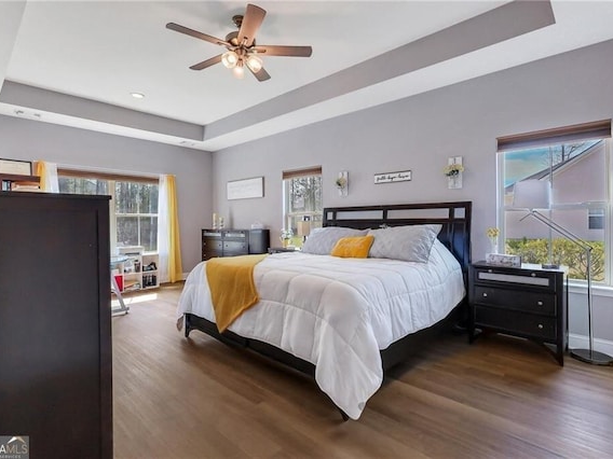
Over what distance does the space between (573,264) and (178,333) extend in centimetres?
399

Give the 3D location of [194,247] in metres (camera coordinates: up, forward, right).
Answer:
(-0.37, 6.66, -2.33)

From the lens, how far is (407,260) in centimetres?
298

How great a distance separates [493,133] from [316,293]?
8.69 feet

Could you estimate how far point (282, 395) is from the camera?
7.09 feet

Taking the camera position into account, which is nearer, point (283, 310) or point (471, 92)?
point (283, 310)

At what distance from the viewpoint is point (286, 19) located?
2.79 metres

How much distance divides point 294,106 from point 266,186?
69.5 inches

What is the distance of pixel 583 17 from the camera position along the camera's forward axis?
7.84ft

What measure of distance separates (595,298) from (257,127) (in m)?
4.63

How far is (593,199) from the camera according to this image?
2.90m

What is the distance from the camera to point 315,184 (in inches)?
201

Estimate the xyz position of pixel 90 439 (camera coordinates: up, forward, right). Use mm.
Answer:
(-757, 1151, -781)

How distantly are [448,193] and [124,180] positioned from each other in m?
5.27

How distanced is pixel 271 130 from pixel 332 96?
1700 mm

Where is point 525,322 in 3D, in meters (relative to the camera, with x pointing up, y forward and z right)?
(-0.81, 2.76, 1.88)

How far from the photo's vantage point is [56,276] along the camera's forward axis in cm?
108

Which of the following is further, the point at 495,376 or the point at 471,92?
the point at 471,92

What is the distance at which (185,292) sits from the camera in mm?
3209

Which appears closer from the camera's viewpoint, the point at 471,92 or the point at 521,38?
the point at 521,38

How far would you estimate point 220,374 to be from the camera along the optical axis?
248 centimetres

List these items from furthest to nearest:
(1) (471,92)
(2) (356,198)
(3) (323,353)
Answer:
(2) (356,198)
(1) (471,92)
(3) (323,353)

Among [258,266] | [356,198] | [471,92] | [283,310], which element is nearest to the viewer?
[283,310]
